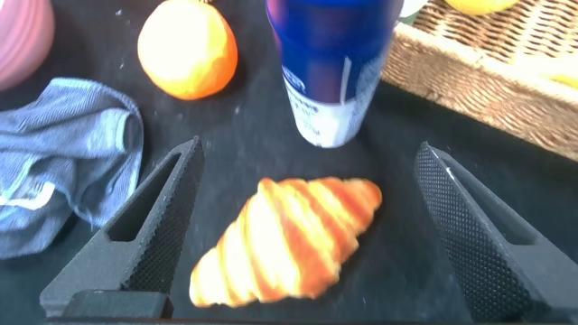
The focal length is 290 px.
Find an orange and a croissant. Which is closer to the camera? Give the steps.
Orange: at (187, 44), depth ≈ 20.9 cm
Croissant: at (285, 245), depth ≈ 18.5 cm
Compare the depths: 18.5 < 20.9
Answer: croissant
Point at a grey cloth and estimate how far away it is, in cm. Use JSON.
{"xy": [70, 136], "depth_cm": 22.3}
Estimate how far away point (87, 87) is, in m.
0.226
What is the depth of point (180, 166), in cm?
10.4
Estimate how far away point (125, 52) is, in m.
0.270
